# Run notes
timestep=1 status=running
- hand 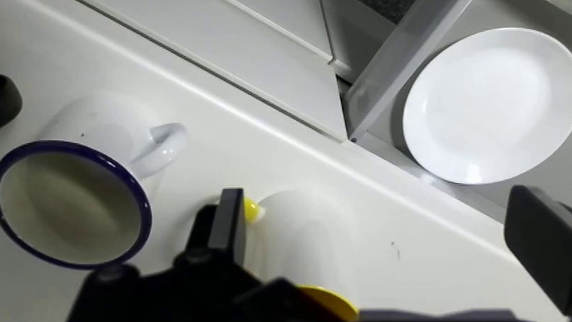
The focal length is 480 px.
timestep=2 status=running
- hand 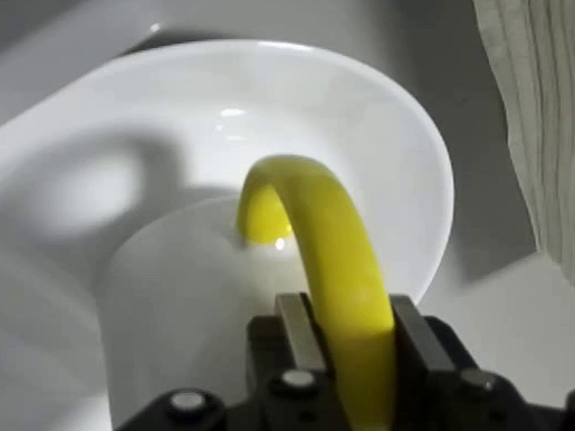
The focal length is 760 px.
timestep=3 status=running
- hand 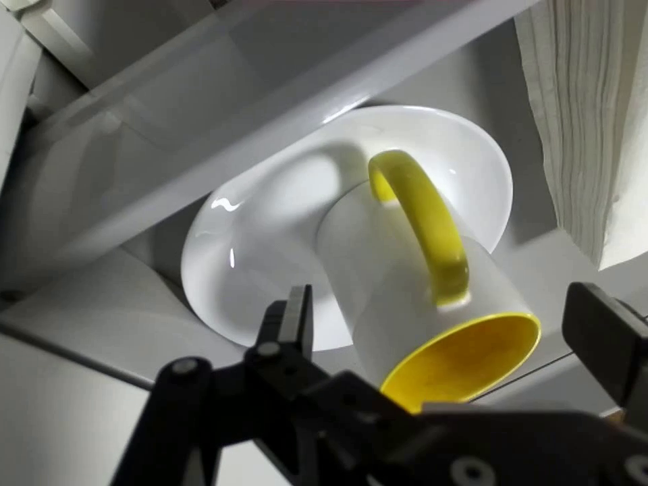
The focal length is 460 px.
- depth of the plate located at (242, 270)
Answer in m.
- 0.257 m
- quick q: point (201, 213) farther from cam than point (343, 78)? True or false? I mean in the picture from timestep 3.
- true
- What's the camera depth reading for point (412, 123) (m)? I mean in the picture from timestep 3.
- 0.209 m
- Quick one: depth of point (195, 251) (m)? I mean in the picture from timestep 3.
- 0.226 m
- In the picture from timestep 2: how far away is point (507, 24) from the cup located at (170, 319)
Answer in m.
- 0.127 m
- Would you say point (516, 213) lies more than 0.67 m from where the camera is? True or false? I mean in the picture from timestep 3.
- false
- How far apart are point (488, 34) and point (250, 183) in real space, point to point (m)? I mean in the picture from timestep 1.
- 0.295 m
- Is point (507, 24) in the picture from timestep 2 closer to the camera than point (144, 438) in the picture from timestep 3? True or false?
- false
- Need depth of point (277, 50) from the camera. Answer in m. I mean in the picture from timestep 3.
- 0.145 m
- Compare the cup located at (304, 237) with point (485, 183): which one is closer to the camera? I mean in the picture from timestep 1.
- the cup located at (304, 237)
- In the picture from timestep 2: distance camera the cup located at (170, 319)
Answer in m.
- 0.188 m
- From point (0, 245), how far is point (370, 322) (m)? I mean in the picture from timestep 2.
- 0.112 m
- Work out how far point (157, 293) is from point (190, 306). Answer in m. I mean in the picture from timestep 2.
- 0.013 m
